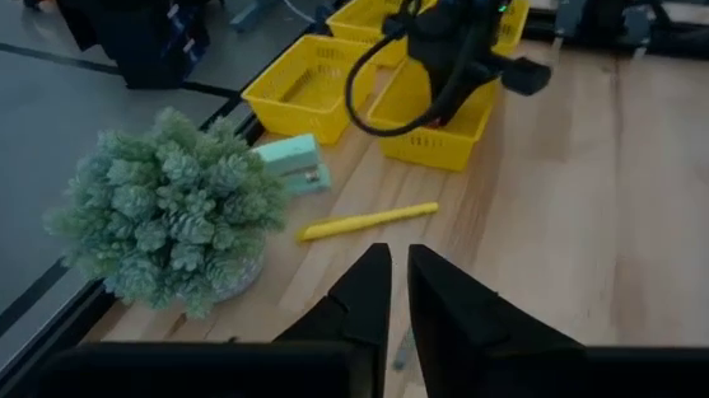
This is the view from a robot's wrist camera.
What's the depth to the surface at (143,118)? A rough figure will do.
About 1995 mm
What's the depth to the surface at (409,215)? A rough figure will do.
About 388 mm
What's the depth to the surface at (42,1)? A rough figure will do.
About 2963 mm
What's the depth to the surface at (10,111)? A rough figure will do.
About 2121 mm
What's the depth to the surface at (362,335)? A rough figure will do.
About 62 mm
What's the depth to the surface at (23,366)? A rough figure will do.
About 308 mm
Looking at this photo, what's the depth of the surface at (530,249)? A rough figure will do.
About 357 mm
